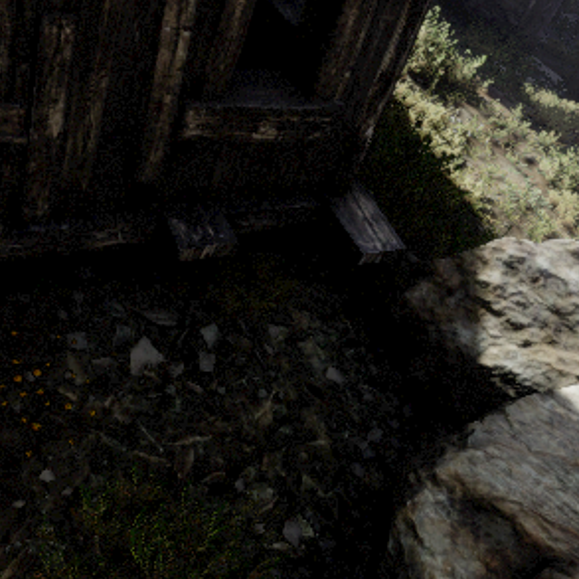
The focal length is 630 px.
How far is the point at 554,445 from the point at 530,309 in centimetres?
133

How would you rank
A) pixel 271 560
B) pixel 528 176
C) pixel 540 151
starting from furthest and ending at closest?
pixel 540 151
pixel 528 176
pixel 271 560

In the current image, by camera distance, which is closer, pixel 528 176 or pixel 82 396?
pixel 82 396

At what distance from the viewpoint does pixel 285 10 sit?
5.43 meters

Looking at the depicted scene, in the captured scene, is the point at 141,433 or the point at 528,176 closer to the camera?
the point at 141,433

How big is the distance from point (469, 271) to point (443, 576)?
2451 millimetres

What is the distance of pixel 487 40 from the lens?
11378 millimetres

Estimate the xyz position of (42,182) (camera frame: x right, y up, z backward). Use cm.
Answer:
(-161, 70, -388)

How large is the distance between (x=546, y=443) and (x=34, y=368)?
3.07 meters

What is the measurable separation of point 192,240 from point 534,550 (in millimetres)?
2652

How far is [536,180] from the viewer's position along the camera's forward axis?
334 inches

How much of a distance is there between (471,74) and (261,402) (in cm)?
688

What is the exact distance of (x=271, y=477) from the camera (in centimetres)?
428

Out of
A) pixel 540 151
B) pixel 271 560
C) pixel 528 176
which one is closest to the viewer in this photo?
pixel 271 560

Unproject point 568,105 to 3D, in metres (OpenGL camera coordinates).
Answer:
(4.50, 3.09, -10.65)

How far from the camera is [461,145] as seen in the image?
8.46 m

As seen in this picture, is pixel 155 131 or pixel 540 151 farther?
pixel 540 151

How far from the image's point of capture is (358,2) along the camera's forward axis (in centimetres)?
411

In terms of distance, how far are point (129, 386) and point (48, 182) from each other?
145cm

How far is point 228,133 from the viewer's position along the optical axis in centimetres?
433

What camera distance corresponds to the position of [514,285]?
5.07 metres

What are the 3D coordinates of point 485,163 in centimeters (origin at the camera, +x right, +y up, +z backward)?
(246, 169, -834)

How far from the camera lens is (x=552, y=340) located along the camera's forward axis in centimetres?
497
